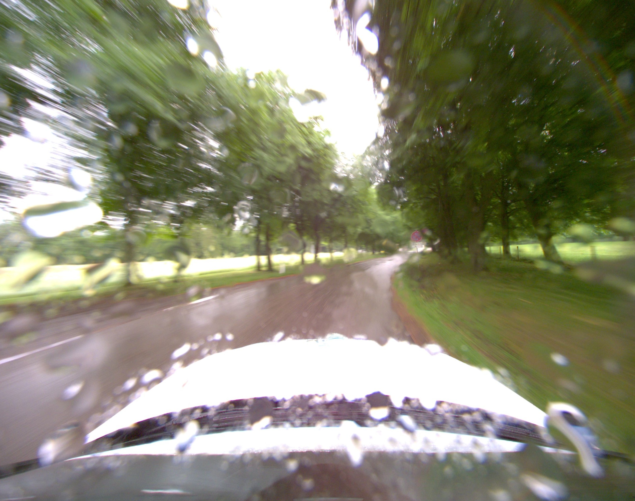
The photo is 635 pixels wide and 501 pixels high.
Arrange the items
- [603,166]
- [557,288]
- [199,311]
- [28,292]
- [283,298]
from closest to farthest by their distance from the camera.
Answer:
[199,311]
[283,298]
[557,288]
[603,166]
[28,292]

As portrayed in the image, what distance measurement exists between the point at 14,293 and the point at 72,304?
12.0 m

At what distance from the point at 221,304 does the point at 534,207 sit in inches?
754

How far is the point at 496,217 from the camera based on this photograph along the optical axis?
2562 cm

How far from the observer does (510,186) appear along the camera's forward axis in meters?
21.6

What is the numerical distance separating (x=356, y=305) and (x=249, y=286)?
17.6 ft

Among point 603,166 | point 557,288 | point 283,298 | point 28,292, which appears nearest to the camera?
point 283,298

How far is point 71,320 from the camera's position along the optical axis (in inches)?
216

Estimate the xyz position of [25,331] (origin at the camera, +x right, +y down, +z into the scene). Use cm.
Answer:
(-604, 166, 485)

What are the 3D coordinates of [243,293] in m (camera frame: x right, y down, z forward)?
(-2.69, 1.52, 8.18)

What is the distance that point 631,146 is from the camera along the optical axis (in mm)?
3389

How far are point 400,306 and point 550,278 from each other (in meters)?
8.82

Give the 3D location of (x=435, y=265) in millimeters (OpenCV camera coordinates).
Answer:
(9743, 1389, 20336)

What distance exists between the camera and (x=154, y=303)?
725cm

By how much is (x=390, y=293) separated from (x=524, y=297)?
371 cm

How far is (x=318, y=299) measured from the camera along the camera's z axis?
7163 millimetres

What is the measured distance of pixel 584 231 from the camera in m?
19.3

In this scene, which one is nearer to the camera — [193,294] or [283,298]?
[283,298]

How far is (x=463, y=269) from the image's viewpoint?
14.8 metres

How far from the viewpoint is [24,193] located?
411 inches

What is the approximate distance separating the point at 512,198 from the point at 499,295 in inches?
769

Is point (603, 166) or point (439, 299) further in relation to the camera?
point (603, 166)

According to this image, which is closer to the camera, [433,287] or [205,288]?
[205,288]
